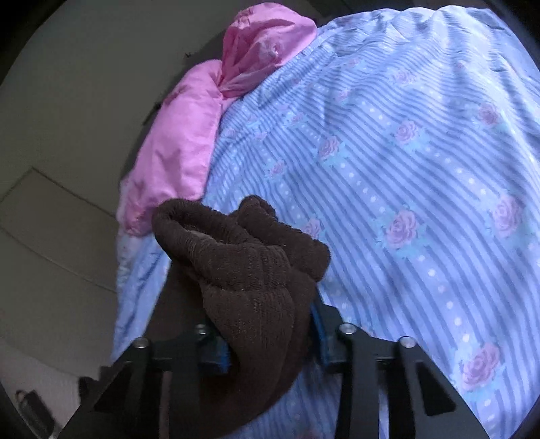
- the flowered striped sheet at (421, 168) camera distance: 9.6 cm
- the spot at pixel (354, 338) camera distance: 7.0 cm
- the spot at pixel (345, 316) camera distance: 10.2 cm
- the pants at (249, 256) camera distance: 8.8 cm
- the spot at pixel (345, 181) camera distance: 13.6 cm
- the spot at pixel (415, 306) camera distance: 7.7 cm
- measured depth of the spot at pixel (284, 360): 8.3 cm
